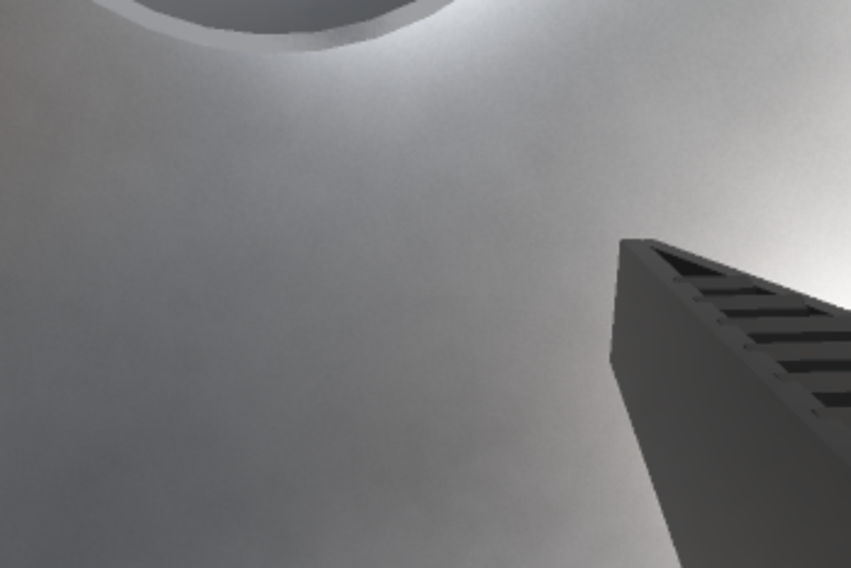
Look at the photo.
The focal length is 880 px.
Prompt: How far does the arm still need to advance before the fingertips are even with point (6,57)? Write numbers in words.
Response: Seven centimetres.

Prompt: Is the gripper currently to the right of point (6,57), so that it must move left?
Response: Yep.

